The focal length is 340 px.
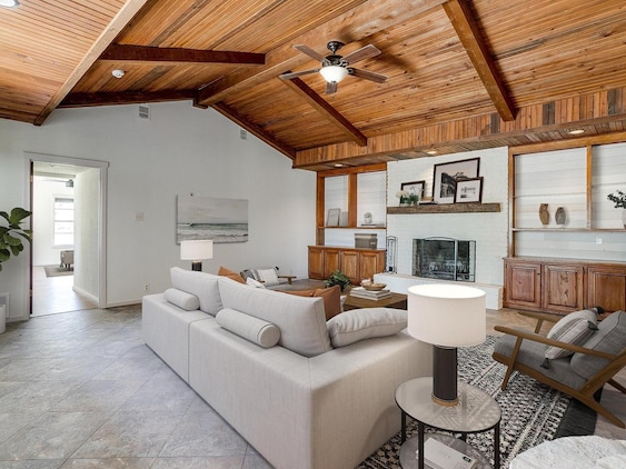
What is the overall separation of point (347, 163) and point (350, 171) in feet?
1.28

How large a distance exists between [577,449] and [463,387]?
60cm

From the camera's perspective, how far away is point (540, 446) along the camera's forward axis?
129cm

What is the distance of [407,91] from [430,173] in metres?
1.92

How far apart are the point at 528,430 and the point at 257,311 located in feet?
6.18

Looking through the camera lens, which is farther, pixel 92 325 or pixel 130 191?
pixel 130 191

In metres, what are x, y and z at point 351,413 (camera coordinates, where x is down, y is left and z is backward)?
(0.92, -0.20, -1.76)

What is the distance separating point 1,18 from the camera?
2426 millimetres

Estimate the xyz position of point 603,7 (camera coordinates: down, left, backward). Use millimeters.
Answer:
(-2154, -2751, -3196)

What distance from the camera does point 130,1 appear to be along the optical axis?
7.32ft

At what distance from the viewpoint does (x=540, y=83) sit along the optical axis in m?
4.32

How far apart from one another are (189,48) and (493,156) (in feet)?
16.0

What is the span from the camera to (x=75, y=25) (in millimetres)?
2530

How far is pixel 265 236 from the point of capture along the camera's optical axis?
305 inches

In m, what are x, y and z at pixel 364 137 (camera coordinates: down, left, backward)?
(-1.86, -0.98, -6.51)

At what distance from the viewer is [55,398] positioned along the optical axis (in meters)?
2.60

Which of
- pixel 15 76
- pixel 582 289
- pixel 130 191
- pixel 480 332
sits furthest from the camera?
pixel 130 191

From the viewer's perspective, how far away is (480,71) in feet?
13.3

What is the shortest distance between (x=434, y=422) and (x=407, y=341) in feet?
2.29

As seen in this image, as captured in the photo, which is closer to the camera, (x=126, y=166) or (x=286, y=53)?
(x=286, y=53)

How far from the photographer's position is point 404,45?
4.19m

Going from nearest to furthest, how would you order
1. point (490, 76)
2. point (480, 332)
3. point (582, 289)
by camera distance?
point (480, 332) → point (490, 76) → point (582, 289)

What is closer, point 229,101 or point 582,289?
point 582,289
